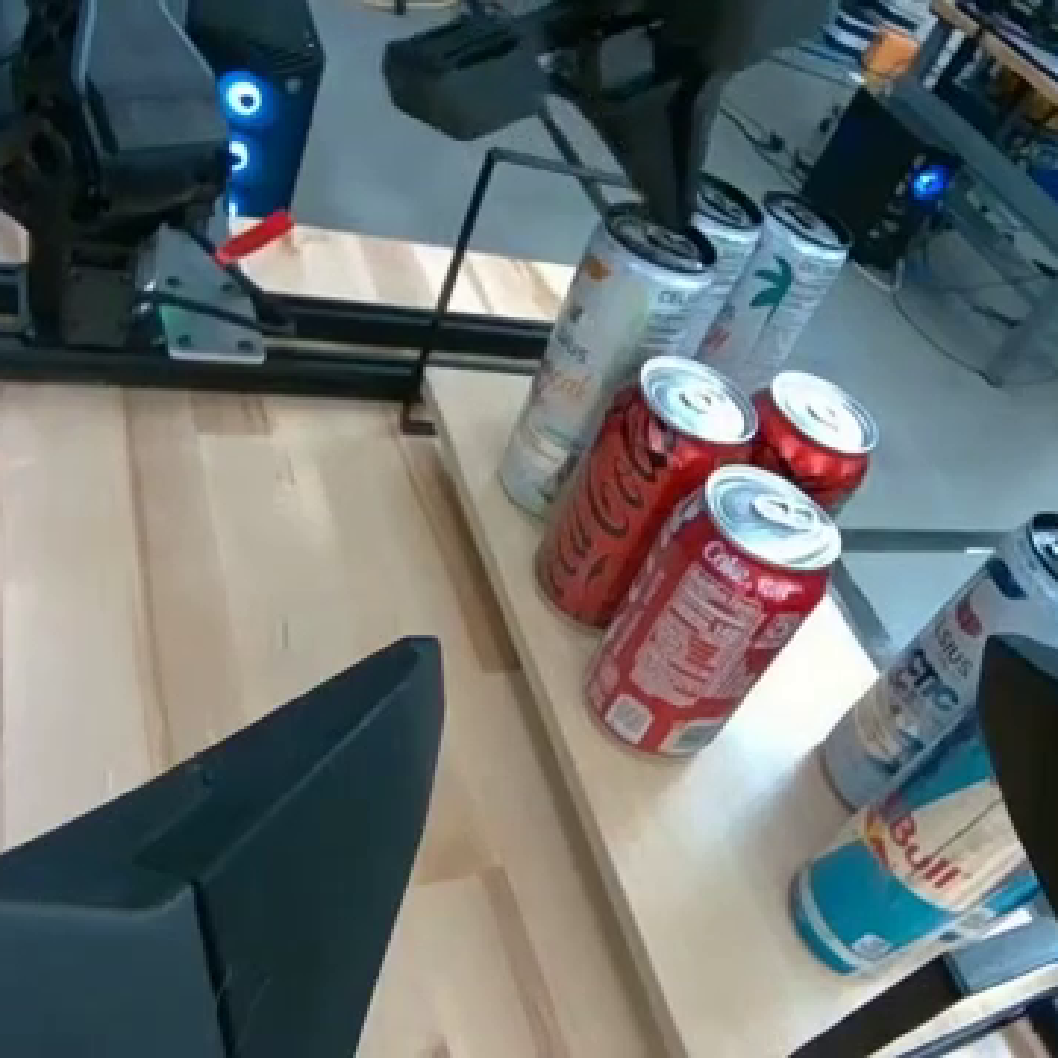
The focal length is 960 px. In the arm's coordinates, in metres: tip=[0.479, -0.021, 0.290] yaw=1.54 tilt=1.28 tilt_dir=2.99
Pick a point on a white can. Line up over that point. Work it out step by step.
White can: pixel (598, 333)
Where the gripper would land: below the picture
Offset right in the picture ≈ 0.013 m
Offset up in the picture ≈ 0.310 m
Picture right, in the arm's axes = (cos(yaw), sin(yaw)) = (cos(1.54), sin(1.54)) = (0.031, 1.000)
Picture up, in the arm's axes = (-sin(yaw), cos(yaw)) = (-1.000, 0.031)
Move = offset right * picture right + offset up * picture up = 0.013 * (0.031, 1.000) + 0.310 * (-1.000, 0.031) = (-0.310, 0.023) m
Goal = tip + move = (0.479, -0.021) + (-0.310, 0.023) = (0.169, 0.002) m
Length of the move = sqrt((-0.310)^2 + 0.023^2) = 0.311 m
Already lined up (within 0.02 m)? 0.311 >= 0.02, so no
